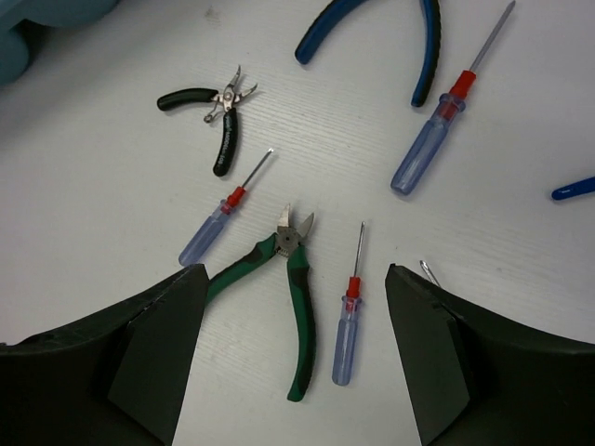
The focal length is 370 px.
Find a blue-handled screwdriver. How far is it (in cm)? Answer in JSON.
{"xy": [351, 301], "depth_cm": 28.0}
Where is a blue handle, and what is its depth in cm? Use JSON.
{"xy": [214, 225], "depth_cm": 31.3}
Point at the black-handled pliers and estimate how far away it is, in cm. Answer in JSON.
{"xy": [228, 98], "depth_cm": 32.0}
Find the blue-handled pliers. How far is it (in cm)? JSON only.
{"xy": [327, 18], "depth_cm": 29.6}
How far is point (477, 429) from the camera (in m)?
0.07
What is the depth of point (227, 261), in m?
0.32
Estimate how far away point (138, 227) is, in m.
0.34
